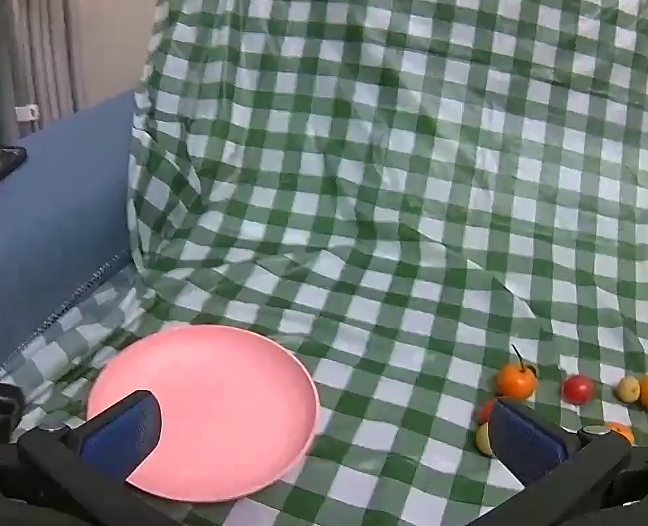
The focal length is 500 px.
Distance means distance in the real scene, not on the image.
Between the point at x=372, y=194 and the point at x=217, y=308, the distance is 26.4 cm.
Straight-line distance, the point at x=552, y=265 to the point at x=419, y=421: 30.2 cm.
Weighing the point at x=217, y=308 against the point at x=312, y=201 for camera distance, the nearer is the point at x=217, y=308.
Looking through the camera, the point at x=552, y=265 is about 60.1 cm away.
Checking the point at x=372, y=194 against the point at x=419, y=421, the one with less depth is the point at x=419, y=421.
